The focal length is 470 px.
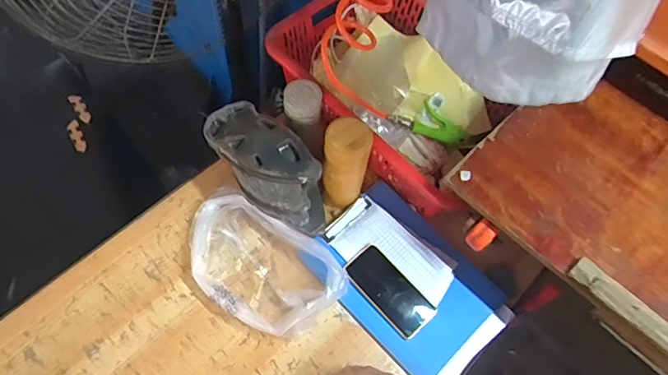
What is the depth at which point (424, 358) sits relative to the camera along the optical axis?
796mm

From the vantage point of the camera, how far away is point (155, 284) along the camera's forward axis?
0.838 metres

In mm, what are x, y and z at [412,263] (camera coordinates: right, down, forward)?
(144, 139, 865)

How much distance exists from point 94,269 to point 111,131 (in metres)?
0.838

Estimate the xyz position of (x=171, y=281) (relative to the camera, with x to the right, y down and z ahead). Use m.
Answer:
(-0.289, 0.168, 0.842)

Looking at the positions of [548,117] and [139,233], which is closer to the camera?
[548,117]

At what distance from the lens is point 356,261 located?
0.852 metres

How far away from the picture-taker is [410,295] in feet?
2.731

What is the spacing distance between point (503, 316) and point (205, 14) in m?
1.418

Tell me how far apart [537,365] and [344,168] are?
41.86 inches

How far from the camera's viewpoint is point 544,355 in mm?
1462

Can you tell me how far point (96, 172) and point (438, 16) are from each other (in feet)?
4.162

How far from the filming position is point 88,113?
5.060 feet

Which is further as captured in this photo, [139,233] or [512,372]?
[512,372]

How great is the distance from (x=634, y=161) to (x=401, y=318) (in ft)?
1.495

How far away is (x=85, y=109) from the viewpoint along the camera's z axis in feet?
5.058

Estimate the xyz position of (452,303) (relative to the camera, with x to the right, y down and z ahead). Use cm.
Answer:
(21.2, 20.6, 84.4)

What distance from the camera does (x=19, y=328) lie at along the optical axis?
788mm

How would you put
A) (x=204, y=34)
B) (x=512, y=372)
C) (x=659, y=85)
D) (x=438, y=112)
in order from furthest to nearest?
(x=204, y=34), (x=512, y=372), (x=438, y=112), (x=659, y=85)

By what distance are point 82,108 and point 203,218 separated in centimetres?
94.5

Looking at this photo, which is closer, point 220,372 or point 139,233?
point 220,372

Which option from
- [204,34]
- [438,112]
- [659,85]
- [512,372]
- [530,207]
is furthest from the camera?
[204,34]

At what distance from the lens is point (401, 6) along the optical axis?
3.408 feet
